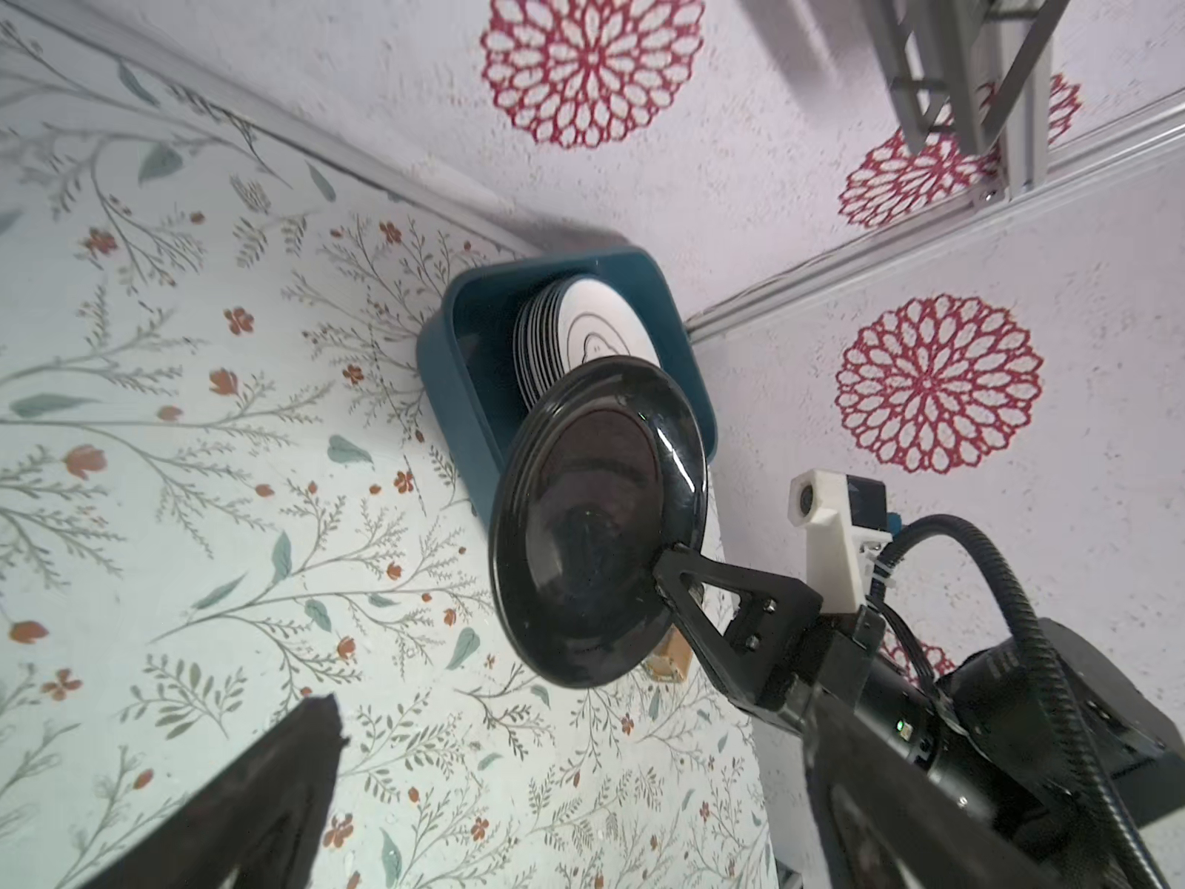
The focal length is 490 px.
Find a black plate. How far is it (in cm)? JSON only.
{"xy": [599, 498], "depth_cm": 26.1}
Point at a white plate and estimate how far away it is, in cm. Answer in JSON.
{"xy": [599, 325], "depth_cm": 50.4}
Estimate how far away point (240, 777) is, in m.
0.072
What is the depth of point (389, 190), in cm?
42.3
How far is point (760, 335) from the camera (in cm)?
77.6
